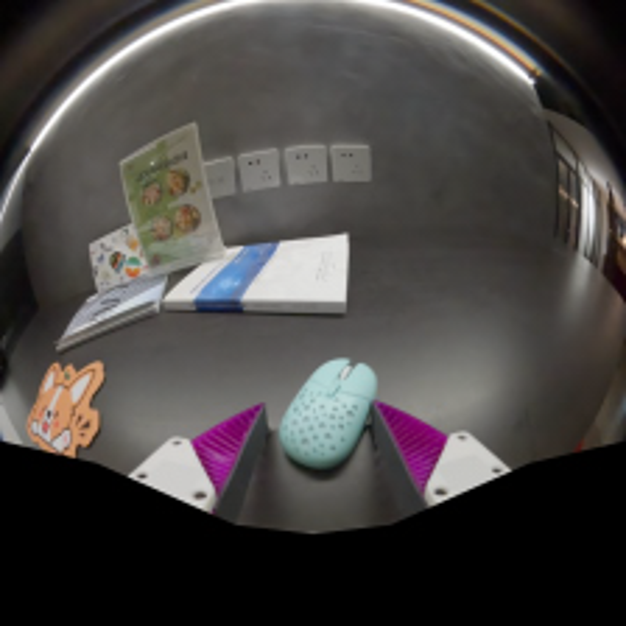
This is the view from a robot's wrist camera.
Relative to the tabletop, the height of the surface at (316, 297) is 19 millimetres.
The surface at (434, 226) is 30 millimetres above the tabletop.
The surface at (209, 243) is 58 millimetres above the tabletop.
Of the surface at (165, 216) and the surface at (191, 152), the surface at (165, 216) is lower.
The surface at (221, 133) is 301 millimetres above the tabletop.
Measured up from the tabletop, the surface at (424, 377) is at 0 millimetres.
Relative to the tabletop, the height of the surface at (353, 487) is 0 millimetres.
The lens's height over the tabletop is 182 millimetres.
